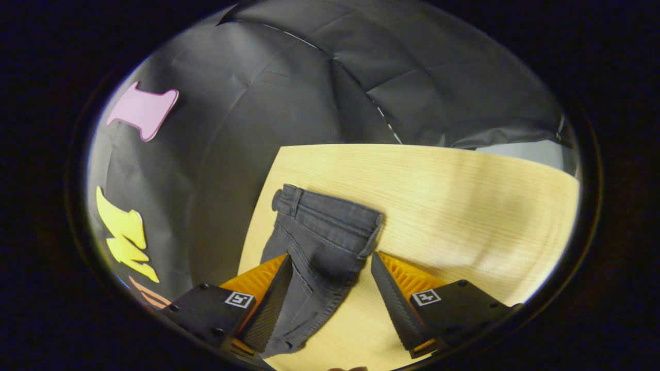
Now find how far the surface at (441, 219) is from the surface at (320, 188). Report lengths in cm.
About 17.9 cm.
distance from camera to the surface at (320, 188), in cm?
About 25.4 cm.
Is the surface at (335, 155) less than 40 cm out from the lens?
Yes.
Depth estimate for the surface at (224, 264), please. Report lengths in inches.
About 17.5 in.
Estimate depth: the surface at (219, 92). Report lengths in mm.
About 312 mm.
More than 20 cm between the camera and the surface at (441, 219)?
No.
